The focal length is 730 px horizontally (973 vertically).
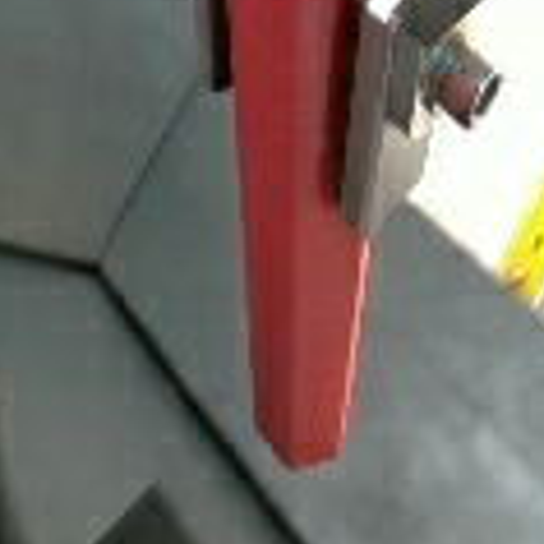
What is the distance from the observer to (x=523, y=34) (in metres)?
0.58

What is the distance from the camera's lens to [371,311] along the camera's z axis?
47.8 centimetres

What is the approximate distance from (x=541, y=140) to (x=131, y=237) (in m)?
0.32

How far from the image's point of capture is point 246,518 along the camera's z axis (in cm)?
40.2

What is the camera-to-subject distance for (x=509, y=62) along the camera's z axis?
58.3 cm

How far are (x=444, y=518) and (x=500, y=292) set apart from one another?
13.5 centimetres

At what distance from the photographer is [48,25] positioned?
49.6cm

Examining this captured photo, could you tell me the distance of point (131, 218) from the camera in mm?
537

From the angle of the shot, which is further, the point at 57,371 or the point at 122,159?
the point at 122,159

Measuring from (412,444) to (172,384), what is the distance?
0.503 ft

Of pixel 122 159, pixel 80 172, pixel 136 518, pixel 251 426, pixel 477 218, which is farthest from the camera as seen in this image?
pixel 477 218

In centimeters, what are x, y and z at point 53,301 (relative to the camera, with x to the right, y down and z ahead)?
(-13.8, 1.4, 45.4)

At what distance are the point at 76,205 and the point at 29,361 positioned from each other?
13.7cm

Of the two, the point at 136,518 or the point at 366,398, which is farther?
the point at 366,398

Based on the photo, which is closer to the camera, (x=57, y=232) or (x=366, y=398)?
(x=366, y=398)

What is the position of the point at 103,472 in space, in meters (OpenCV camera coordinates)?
(-0.083, 0.074, 0.354)

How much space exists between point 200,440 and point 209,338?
0.189ft

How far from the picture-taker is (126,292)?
500 millimetres

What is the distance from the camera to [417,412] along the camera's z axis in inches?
17.18

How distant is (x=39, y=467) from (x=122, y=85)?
28.2cm

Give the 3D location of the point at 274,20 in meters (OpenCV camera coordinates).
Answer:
(0.000, -0.031, 0.120)

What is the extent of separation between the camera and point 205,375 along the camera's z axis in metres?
0.46

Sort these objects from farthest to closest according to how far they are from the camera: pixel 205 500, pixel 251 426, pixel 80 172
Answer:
pixel 80 172 → pixel 251 426 → pixel 205 500
